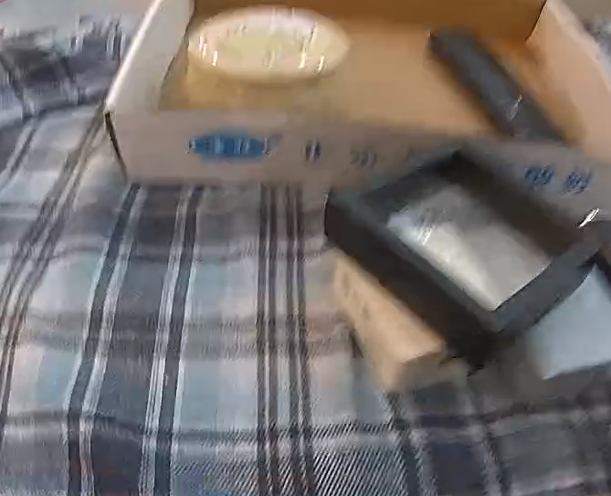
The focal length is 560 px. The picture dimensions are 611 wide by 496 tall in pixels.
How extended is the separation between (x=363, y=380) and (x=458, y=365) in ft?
0.10

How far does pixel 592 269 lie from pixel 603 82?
141 mm

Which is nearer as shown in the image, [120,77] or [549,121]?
[120,77]

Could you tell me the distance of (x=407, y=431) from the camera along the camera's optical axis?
0.16 meters

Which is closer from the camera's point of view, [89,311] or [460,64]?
[89,311]

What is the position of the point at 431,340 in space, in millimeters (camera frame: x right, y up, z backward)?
(37, -26, -162)

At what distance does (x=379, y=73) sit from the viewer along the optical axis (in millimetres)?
311

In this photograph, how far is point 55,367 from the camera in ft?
0.57

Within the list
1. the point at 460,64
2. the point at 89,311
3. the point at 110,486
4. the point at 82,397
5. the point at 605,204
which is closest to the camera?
the point at 110,486

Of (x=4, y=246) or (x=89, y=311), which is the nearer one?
(x=89, y=311)

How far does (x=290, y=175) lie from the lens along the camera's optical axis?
0.769 ft

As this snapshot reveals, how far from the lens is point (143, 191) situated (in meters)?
0.24

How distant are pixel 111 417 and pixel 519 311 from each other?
0.412 feet

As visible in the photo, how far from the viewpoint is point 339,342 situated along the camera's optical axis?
0.19m

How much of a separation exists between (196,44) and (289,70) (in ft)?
0.16

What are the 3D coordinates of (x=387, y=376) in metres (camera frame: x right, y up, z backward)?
(0.025, -0.039, -0.168)

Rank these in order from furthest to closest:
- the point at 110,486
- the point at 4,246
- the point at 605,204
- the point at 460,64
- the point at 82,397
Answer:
the point at 460,64 → the point at 605,204 → the point at 4,246 → the point at 82,397 → the point at 110,486

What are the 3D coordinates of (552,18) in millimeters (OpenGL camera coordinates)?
(161, 163, -330)

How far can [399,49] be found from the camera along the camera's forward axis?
0.33 m

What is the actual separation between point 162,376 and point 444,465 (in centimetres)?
9.3

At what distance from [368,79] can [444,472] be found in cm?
22.2

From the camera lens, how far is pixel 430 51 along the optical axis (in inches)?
13.21

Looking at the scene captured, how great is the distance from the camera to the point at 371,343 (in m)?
0.17
